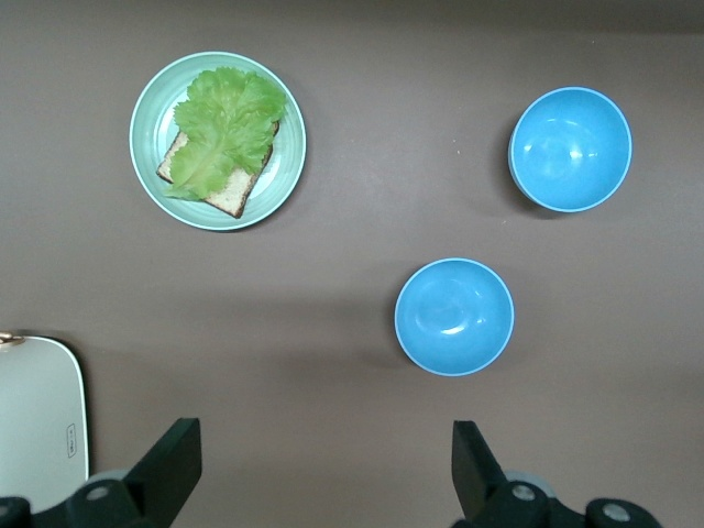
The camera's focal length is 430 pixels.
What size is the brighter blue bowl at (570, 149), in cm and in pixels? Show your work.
Actual span ≈ 13.1 cm
Opposite edges: (548, 207), (594, 90)
Span in the image = √((594 - 548)² + (207 - 90)²) = 126 px
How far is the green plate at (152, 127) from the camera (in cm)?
48.6
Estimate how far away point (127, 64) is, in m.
0.50
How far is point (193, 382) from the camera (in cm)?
53.3
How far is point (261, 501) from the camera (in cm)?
54.8
